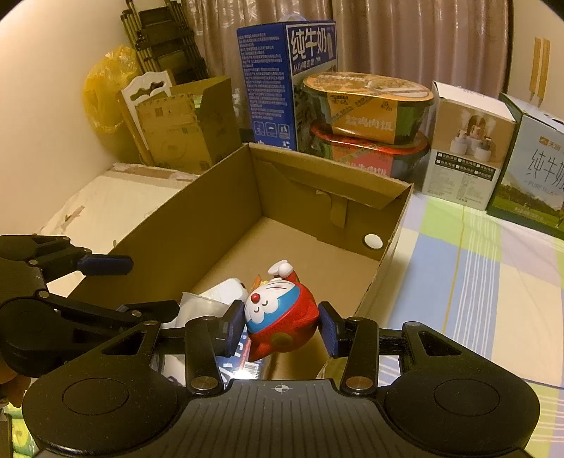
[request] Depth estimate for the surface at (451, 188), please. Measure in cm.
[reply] About 37.6cm.
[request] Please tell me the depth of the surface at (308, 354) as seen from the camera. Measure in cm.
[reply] About 26.1cm.
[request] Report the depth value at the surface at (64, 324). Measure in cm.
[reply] About 9.5cm.
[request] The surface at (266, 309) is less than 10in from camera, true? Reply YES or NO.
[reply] YES.
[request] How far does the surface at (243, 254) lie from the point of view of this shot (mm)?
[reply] About 364mm.
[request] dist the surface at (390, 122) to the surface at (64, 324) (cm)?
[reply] About 41.5cm.
